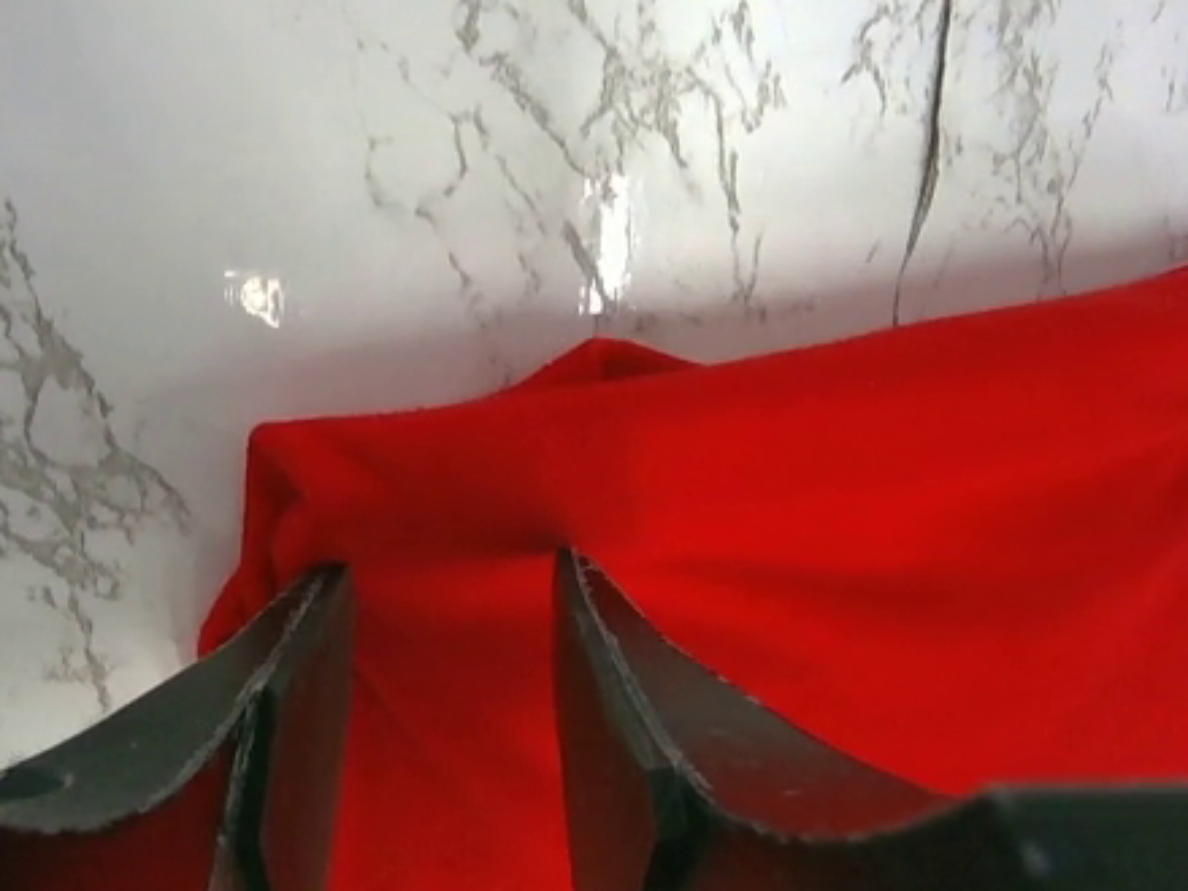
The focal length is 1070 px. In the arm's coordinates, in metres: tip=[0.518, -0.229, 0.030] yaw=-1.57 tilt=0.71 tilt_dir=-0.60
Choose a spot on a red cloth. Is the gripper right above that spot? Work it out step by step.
Red cloth: at (997, 548)
Where the gripper would land: (434, 574)
Error right in the picture ≈ 0.115 m
Error up in the picture ≈ -0.016 m (measured in the arm's xy plane; from this camera angle, the point appears above the landing spot)
Picture right, in the arm's axes = (cos(yaw), sin(yaw)) = (cos(-1.57), sin(-1.57)) = (0.001, -1.000)
Picture up, in the arm's axes = (-sin(yaw), cos(yaw)) = (1.000, 0.001)
Move = error right × picture right + error up × picture up = 0.115 × (0.001, -1.000) + (-0.016) × (1.000, 0.001) = (-0.016, -0.115) m
Goal = tip + move = (0.518, -0.229) + (-0.016, -0.115) = (0.502, -0.344) m
Distance to move = √((-0.016)² + (-0.115)²) = 0.116 m
Lined up (within 0.02 m)? 0.116 ≥ 0.02, so no
